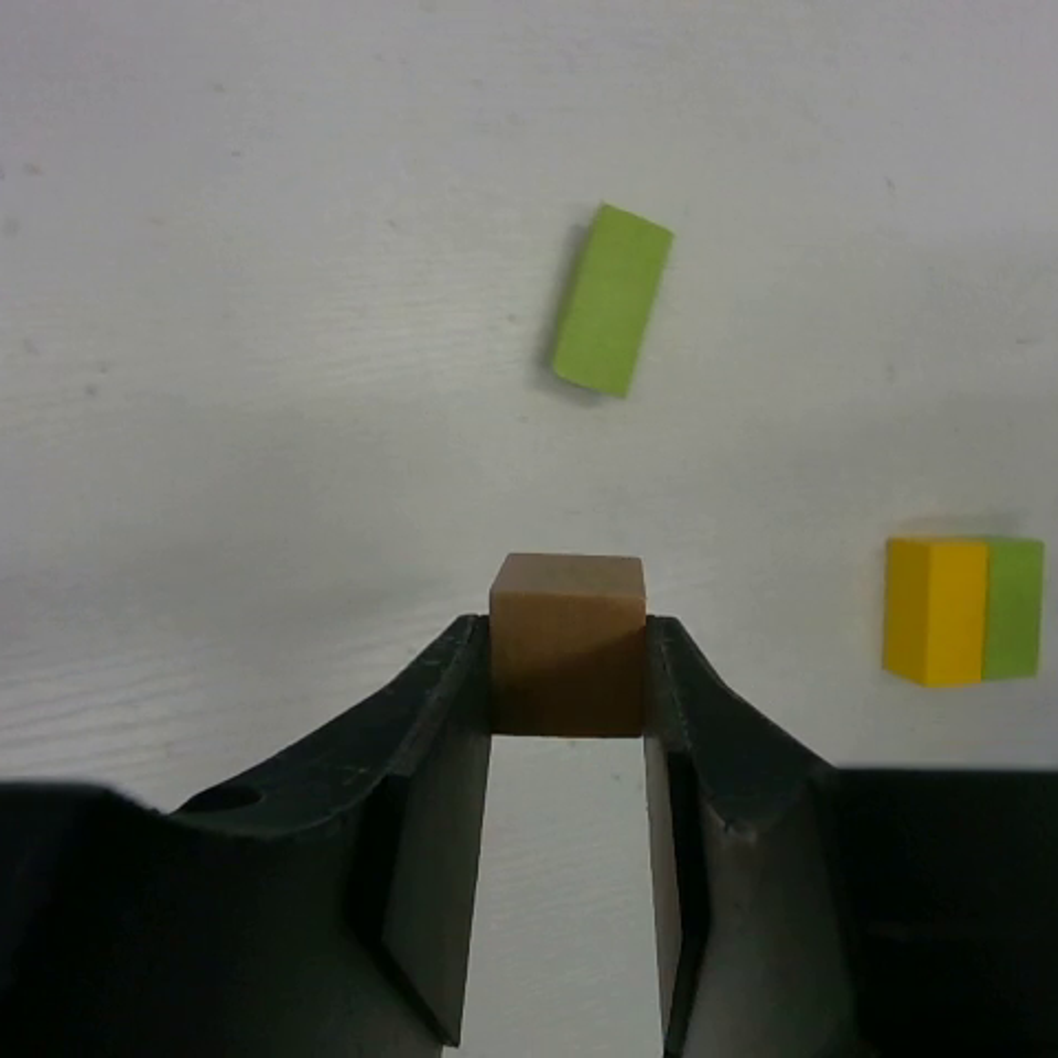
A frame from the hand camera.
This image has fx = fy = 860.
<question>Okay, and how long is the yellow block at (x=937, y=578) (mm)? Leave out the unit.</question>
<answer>51</answer>
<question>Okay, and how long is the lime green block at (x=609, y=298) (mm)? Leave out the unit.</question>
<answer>54</answer>
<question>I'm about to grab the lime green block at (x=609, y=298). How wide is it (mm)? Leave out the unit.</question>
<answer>25</answer>
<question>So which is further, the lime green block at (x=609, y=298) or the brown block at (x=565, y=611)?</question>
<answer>lime green block</answer>
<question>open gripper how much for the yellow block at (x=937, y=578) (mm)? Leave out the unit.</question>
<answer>33</answer>
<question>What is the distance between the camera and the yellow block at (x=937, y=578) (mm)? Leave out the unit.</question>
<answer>294</answer>
